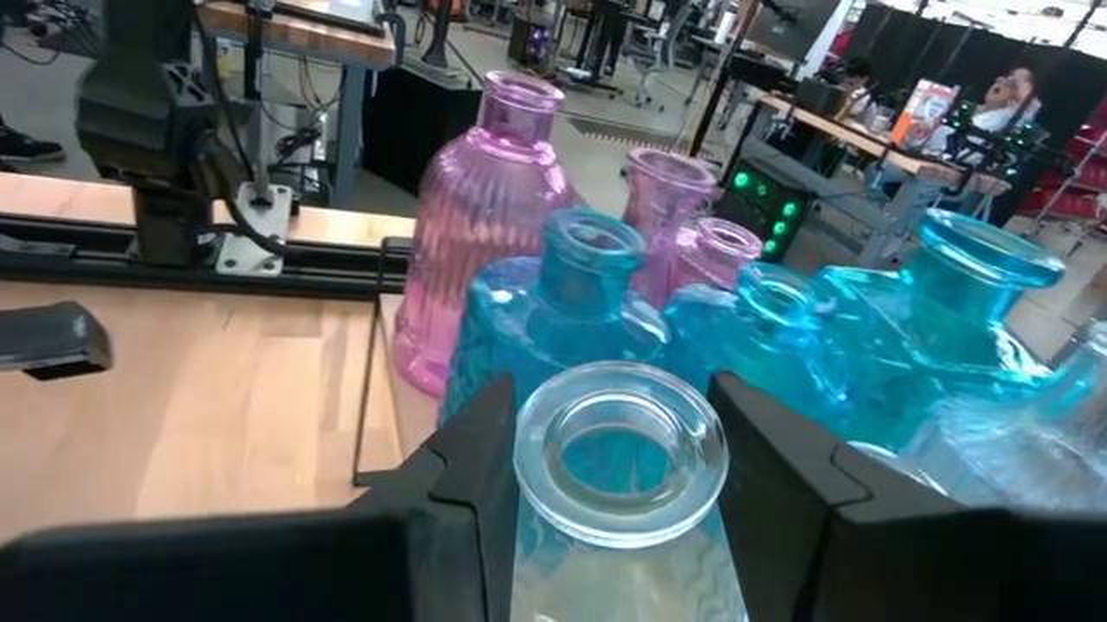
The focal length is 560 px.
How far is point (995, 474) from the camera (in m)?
0.14
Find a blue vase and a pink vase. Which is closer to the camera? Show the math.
Blue vase: at (556, 317), depth ≈ 15.5 cm
Pink vase: at (493, 189), depth ≈ 20.2 cm
Comparison: 15.5 < 20.2
Answer: blue vase
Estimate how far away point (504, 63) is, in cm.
530.7
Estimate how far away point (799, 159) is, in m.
3.41
